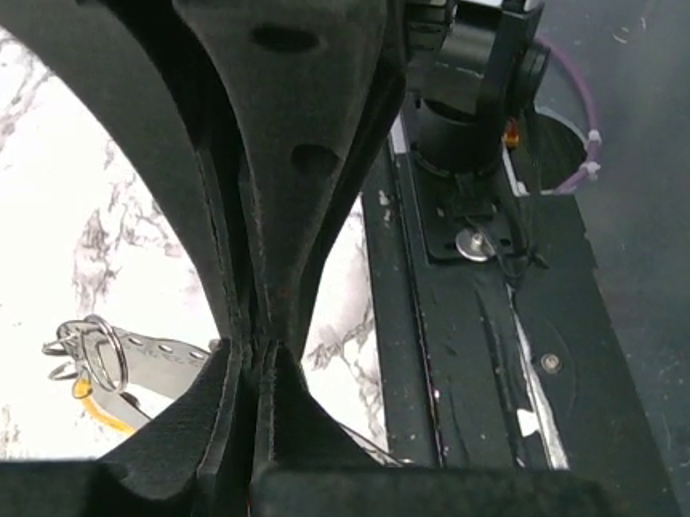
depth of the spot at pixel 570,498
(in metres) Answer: Roughly 0.034 m.
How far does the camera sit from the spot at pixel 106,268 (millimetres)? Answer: Roughly 447 mm.
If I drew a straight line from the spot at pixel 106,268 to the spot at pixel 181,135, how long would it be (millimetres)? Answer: Roughly 381 mm.
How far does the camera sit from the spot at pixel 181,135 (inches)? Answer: Roughly 3.9 in.
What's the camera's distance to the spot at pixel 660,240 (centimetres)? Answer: Roughly 46.3 cm.
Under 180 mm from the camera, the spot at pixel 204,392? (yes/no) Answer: Yes.
